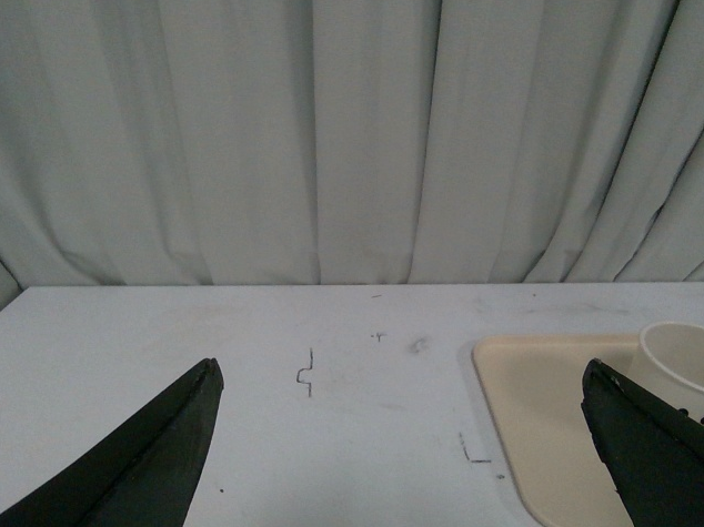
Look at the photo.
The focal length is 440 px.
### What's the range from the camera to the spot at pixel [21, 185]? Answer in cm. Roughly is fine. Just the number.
49

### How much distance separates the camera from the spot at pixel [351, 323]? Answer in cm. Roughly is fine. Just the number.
53

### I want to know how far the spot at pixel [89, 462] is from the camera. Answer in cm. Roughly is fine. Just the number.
7

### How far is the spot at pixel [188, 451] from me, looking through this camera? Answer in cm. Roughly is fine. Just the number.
8

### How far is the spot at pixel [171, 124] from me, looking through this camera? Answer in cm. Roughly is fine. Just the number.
46

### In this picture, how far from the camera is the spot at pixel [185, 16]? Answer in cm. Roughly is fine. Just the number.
39

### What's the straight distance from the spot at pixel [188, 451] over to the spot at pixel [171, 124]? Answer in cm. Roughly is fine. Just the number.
44

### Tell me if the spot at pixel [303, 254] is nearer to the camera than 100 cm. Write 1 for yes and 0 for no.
1

